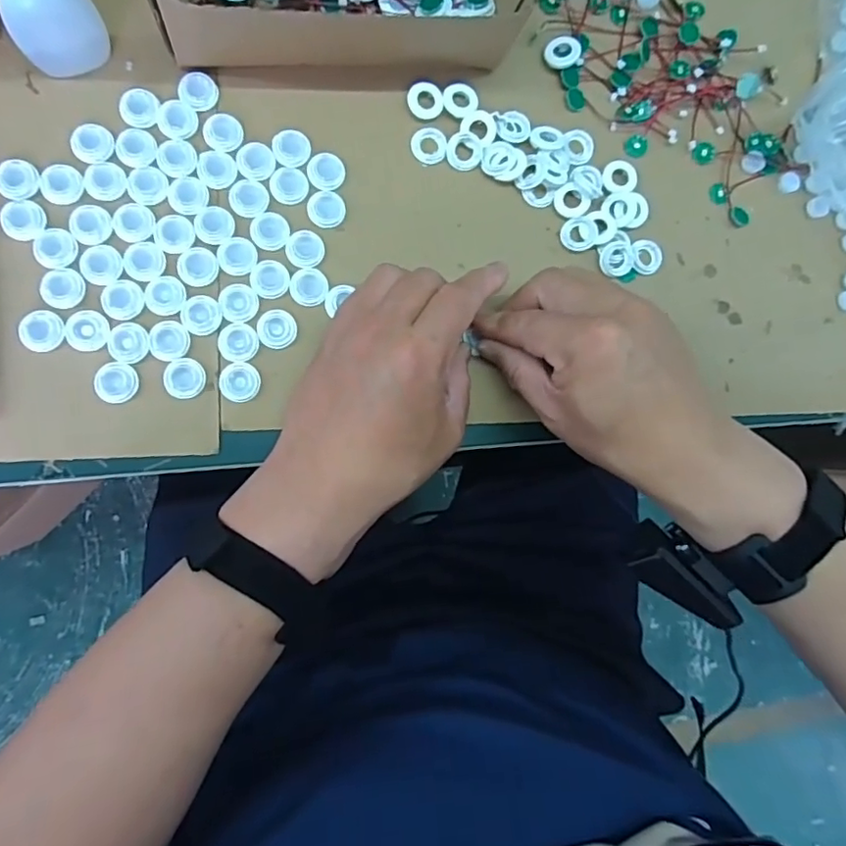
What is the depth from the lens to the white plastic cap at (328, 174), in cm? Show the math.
Opposite edges: (306, 171), (345, 171)
Real size parallel to the image plane ≈ 2.4 cm
Size in pixels = 345 - 306 = 39 px
Focal length ≈ 570 px
Depth = focal length × real size / size in pixels = 570 × 2.4 / 39 = 35.1 cm
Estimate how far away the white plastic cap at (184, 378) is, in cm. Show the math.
Opposite edges: (162, 378), (206, 378)
Real size parallel to the image plane ≈ 2.5 cm
Size in pixels = 206 - 162 = 44 px
Depth = focal length × real size / size in pixels = 570 × 2.5 / 44 = 32.4 cm
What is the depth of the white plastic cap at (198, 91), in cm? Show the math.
Opposite edges: (177, 92), (219, 92)
Real size parallel to the image plane ≈ 2.5 cm
Size in pixels = 219 - 177 = 42 px
Depth = focal length × real size / size in pixels = 570 × 2.5 / 42 = 33.9 cm
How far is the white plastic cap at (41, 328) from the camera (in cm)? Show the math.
Opposite edges: (17, 331), (65, 331)
Real size parallel to the image plane ≈ 2.6 cm
Size in pixels = 65 - 17 = 48 px
Depth = focal length × real size / size in pixels = 570 × 2.6 / 48 = 30.9 cm
